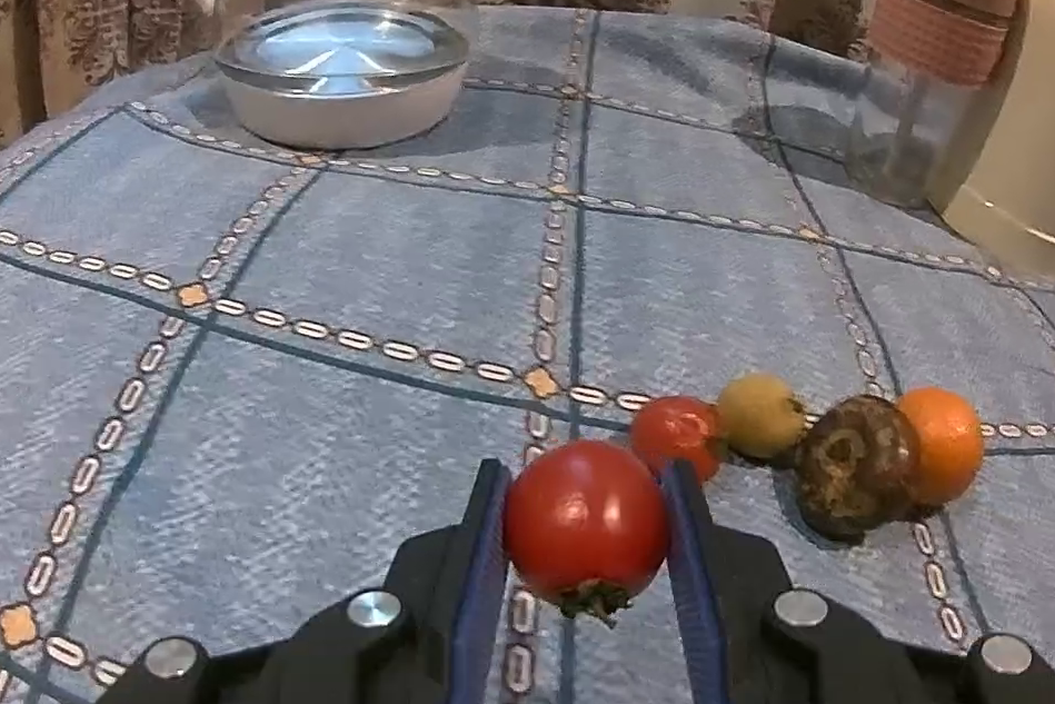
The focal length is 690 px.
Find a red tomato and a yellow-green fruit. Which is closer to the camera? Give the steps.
Red tomato: at (584, 521), depth ~ 10.5 cm
Yellow-green fruit: at (757, 410), depth ~ 20.6 cm
Depths: 10.5 < 20.6
Closer to the camera: red tomato
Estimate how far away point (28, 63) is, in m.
0.444
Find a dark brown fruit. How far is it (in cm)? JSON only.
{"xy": [862, 455], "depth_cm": 18.4}
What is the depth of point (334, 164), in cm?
32.1
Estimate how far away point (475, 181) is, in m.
0.322
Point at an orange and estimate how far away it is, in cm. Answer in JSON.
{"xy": [948, 430], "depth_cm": 19.1}
